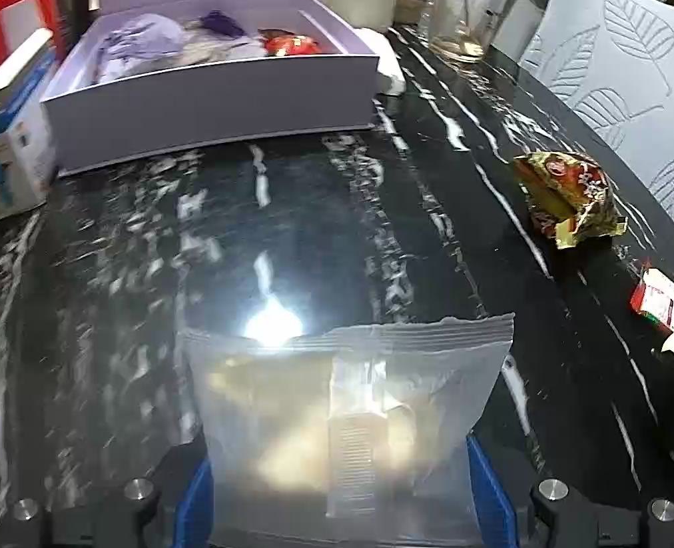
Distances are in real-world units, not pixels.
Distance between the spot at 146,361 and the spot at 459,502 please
129 mm
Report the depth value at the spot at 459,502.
93 mm
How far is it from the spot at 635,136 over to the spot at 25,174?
566 mm
